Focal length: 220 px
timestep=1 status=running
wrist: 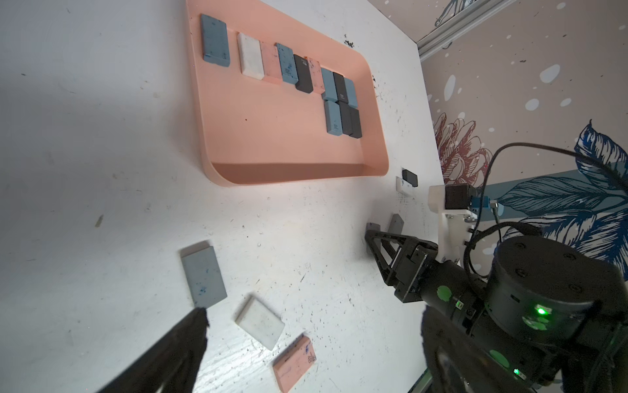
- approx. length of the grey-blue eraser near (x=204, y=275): 4.4 cm.
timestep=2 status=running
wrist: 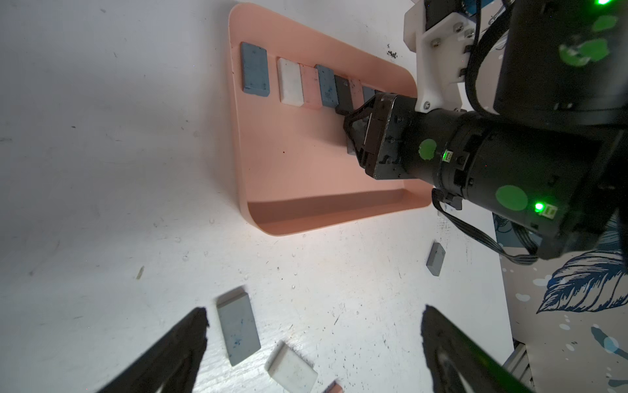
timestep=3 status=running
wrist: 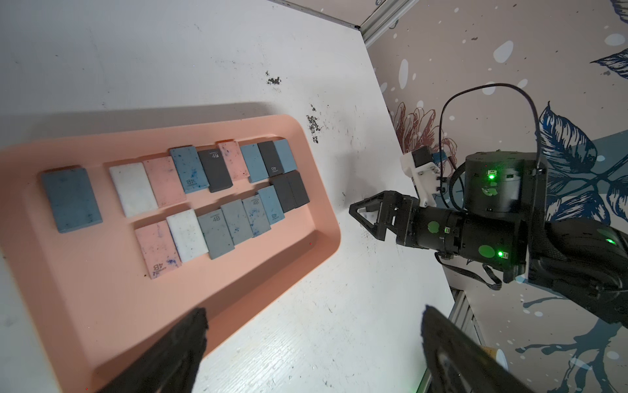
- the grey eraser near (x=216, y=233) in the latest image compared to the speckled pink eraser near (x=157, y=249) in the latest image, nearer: The speckled pink eraser.
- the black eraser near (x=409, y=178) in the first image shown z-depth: 45.1 cm.
